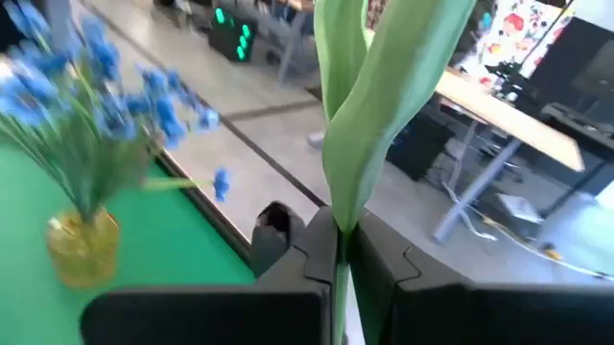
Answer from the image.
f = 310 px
the camera and the spot at pixel (85, 228) less than 20 centimetres apart? Reply YES or NO.
=> NO.
Which one is deeper in the image, the spot at pixel (484, 195) or the spot at pixel (57, 212)?
=> The spot at pixel (484, 195).
Need to know the nearer one: the spot at pixel (590, 48) or the spot at pixel (99, 134).
=> The spot at pixel (99, 134).
